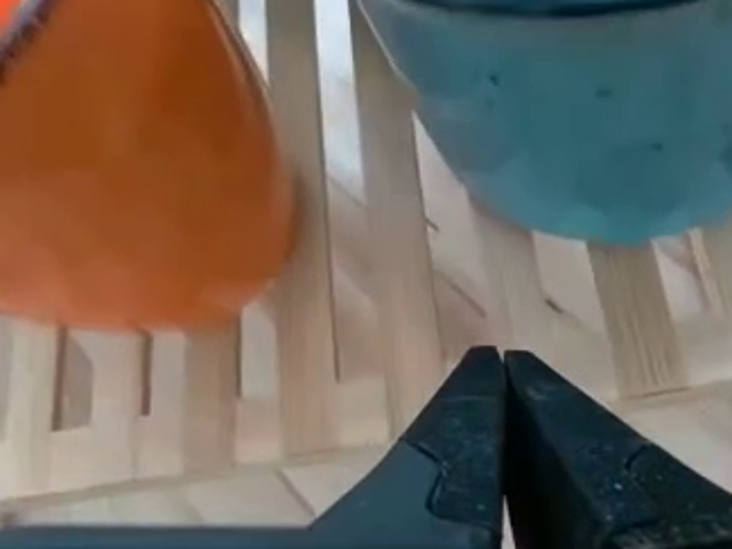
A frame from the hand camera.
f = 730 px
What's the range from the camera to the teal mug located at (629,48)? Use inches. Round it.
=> 4 inches
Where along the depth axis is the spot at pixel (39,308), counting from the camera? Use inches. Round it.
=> 6 inches
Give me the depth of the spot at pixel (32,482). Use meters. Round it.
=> 0.20 meters
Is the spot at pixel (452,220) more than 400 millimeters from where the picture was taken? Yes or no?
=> no
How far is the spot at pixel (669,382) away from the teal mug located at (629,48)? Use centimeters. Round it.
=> 9 centimeters
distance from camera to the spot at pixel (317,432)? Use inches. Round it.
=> 7 inches
